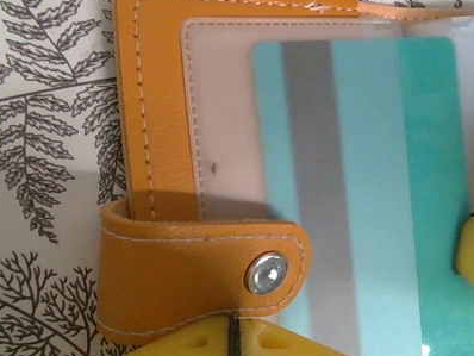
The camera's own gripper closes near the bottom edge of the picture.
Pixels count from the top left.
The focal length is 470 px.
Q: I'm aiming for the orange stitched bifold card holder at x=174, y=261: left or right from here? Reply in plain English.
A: To reach the orange stitched bifold card holder at x=174, y=261, the hand has to go left.
